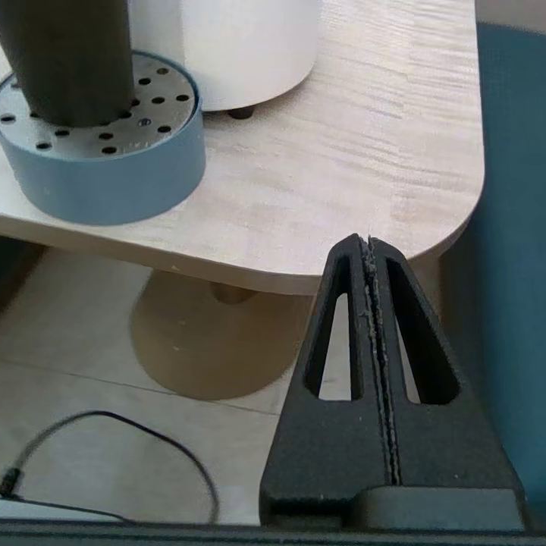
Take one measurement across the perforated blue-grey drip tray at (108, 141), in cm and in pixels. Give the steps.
Actual size ≈ 11.1 cm
Endpoints: (8, 160), (202, 124)
Size in pixels = √((202 − 8)² + (160 − 124)²) = 197 px
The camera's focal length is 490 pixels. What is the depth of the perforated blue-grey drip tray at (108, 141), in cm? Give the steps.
Depth = focal length × actual size ÷ size in pixels = 490 × 11.1 ÷ 197 = 27.6 cm
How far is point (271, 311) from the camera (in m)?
1.127
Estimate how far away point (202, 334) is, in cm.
107.4
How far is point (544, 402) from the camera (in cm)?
61.2
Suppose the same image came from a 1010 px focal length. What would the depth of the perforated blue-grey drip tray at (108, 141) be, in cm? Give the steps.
Depth = focal length × actual size ÷ size in pixels = 1010 × 11.1 ÷ 197 = 56.9 cm
